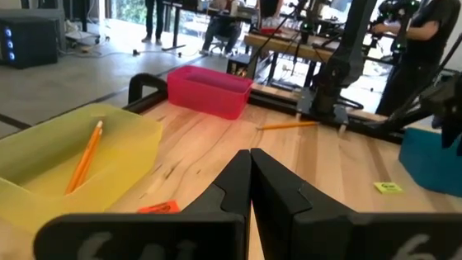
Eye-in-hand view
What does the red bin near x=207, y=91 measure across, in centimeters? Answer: It's about 18.1cm across.
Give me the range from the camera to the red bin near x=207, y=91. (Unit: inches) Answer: Its depth is about 23.0in.
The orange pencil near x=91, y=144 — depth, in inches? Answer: Looks like 14.7in.
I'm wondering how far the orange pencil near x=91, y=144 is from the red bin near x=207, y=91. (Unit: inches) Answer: I get 10.8in.
